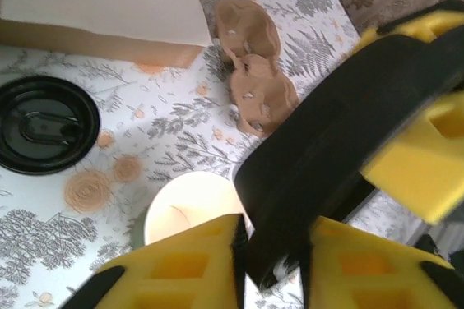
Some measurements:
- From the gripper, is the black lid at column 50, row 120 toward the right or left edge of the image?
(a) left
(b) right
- a
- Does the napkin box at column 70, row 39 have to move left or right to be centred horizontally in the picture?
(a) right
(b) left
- a
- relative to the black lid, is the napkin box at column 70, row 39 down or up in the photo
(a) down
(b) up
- b
